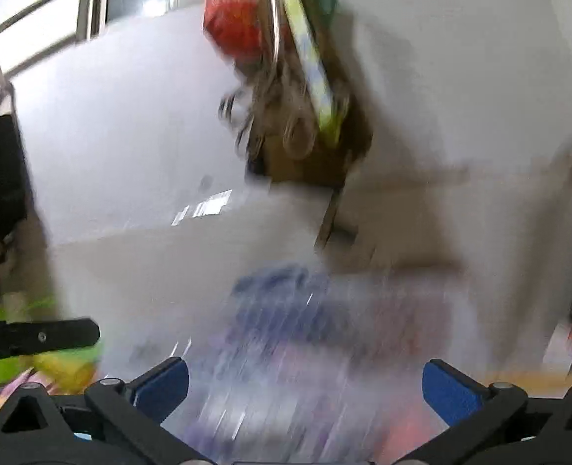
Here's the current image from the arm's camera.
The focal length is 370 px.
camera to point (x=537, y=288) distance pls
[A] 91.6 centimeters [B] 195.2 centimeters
[A] 91.6 centimeters
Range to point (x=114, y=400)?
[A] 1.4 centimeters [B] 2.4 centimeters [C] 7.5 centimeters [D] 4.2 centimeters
[C] 7.5 centimeters
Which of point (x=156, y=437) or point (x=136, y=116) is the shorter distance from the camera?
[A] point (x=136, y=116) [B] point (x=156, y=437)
[B] point (x=156, y=437)
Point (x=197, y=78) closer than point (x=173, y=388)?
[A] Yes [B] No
[B] No
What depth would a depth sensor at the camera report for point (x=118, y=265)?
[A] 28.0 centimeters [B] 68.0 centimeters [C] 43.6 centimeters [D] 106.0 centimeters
[D] 106.0 centimeters
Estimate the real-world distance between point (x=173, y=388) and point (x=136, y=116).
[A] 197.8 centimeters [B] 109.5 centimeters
[B] 109.5 centimeters
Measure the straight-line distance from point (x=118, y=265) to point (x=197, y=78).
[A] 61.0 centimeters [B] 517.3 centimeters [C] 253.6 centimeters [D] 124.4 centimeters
[A] 61.0 centimeters
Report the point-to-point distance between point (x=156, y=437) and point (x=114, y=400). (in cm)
2.0 centimeters
